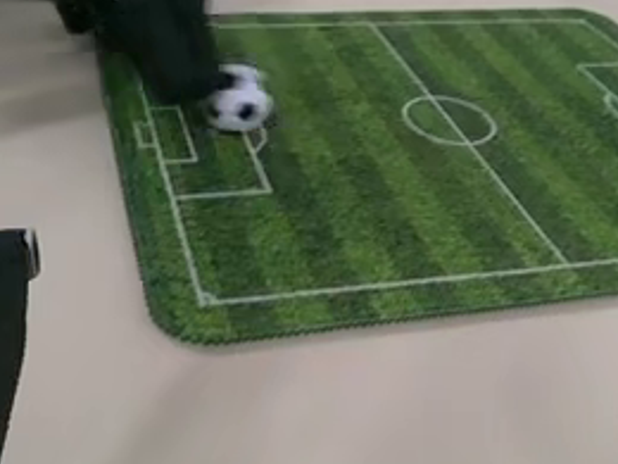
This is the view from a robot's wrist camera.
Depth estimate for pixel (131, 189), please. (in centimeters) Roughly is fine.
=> 28 cm or so.
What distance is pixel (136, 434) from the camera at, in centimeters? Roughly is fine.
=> Depth: 20 cm.
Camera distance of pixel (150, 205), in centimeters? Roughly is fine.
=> Estimated at 28 cm.
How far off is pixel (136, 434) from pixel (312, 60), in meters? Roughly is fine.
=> Roughly 0.20 m.
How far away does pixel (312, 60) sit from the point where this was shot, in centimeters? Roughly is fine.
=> It's about 37 cm away.
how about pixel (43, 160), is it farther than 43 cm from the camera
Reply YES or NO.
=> NO.
